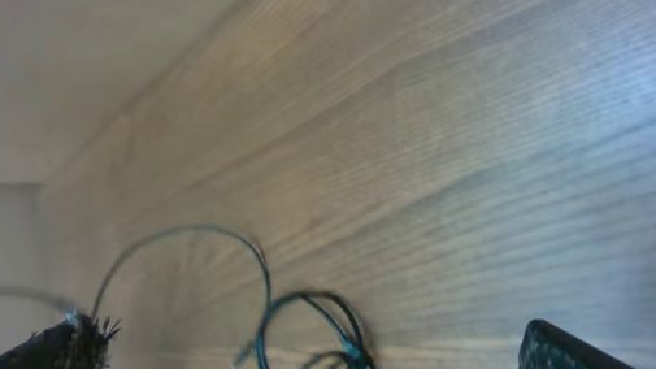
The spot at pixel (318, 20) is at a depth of 39.3 centimetres.
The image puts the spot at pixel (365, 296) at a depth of 37.4 centimetres.
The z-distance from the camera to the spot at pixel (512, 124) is 28.9 centimetres.
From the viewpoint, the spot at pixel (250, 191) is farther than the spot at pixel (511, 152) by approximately 17.8 centimetres.
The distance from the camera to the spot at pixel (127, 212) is 66.1 centimetres.
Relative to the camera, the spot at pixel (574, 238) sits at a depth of 26.8 centimetres.
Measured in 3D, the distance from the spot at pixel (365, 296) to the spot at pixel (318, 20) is 25.7 centimetres.
